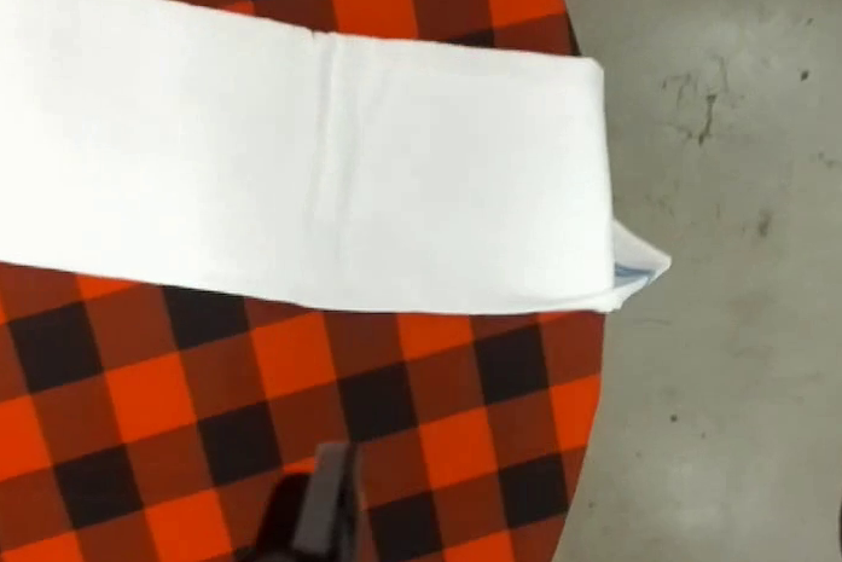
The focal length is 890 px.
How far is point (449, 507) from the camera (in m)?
0.514
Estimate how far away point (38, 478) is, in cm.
47.3
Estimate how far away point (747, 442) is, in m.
1.369
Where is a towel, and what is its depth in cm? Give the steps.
Pixel: (163, 146)
Edges: (138, 280), (177, 2)
Size in the image = √((177 − 138)² + (280 − 2)²) = 281 px
Physical size ≈ 13.7 cm
Depth = focal length × physical size / size in the image = 890 × 13.7 / 281 = 43.4 cm
